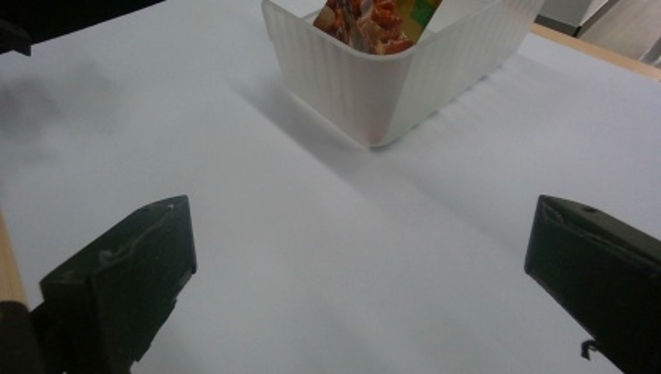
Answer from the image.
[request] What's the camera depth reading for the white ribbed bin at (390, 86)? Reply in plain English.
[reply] The distance between the camera and the white ribbed bin at (390, 86) comes out to 21.5cm.
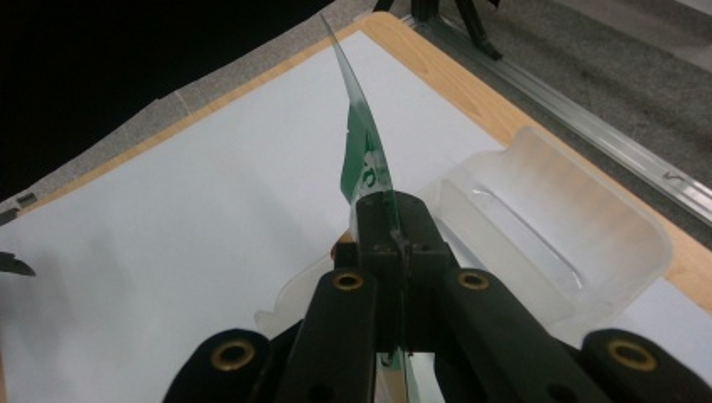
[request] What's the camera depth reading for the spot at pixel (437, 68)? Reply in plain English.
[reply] The distance between the camera and the spot at pixel (437, 68) comes out to 45.8cm.
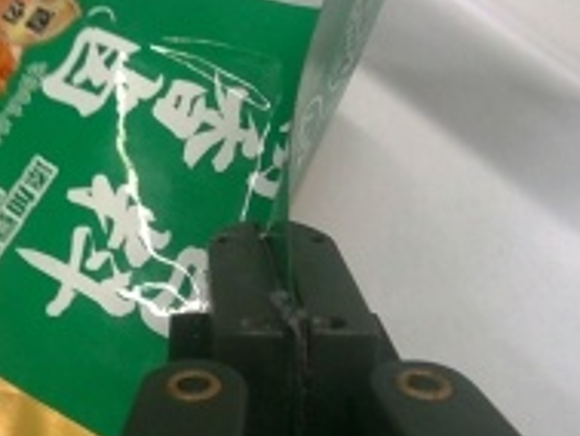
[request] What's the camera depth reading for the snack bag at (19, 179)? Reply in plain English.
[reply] The distance between the camera and the snack bag at (19, 179) comes out to 14.0cm.
